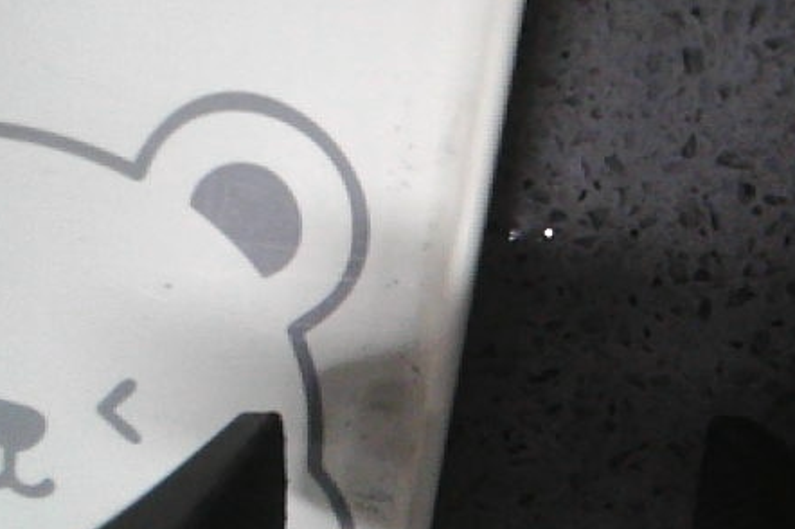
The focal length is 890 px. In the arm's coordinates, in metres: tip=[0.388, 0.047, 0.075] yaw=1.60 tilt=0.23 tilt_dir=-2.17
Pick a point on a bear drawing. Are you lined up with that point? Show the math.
Bear drawing: pixel (33, 375)
Where the gripper would land: (508, 449)
Error right in the picture: about -0.072 m
Error up in the picture: about 0.007 m
Picture right, in the arm's axes = (cos(yaw), sin(yaw)) = (cos(1.60), sin(1.60)) = (-0.029, 1.000)
Picture up, in the arm's axes = (-sin(yaw), cos(yaw)) = (-1.000, -0.029)
Move = error right * picture right + error up * picture up = -0.072 * (-0.029, 1.000) + 0.007 * (-1.000, -0.029) = (-0.005, -0.072) m
Target = tip + move = (0.388, 0.047) + (-0.005, -0.072) = (0.383, -0.025) m
Length of the move = sqrt((-0.005)^2 + (-0.072)^2) = 0.072 m
Lined up (within 0.02 m)? 0.072 >= 0.02, so no
